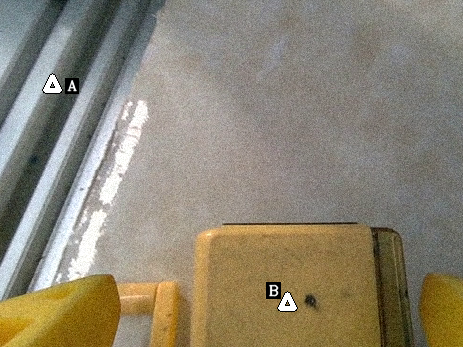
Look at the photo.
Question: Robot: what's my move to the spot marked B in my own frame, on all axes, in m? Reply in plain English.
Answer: Estimate: 0.004 meters to the right, 0.004 meters down and 0.001 meters forward.

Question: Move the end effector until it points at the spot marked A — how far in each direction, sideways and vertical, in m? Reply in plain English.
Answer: Translate 0.094 meters to the left and 0.030 meters up.

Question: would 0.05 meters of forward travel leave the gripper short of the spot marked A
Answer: yes

